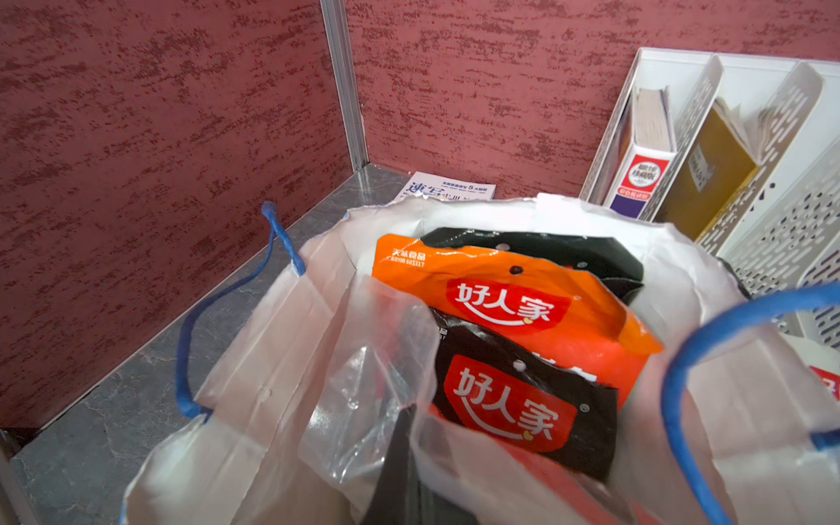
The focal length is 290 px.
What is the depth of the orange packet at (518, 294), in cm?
19.2
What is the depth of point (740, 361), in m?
0.14
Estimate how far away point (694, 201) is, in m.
0.34
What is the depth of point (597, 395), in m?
0.21
